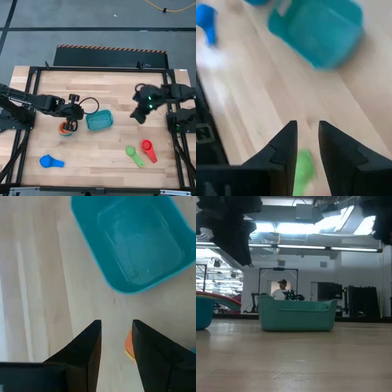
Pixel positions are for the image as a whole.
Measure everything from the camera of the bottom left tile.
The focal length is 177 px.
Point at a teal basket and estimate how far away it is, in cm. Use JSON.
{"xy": [141, 245], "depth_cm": 23.9}
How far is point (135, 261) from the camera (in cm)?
24.0
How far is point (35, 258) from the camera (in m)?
0.310
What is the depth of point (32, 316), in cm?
30.3
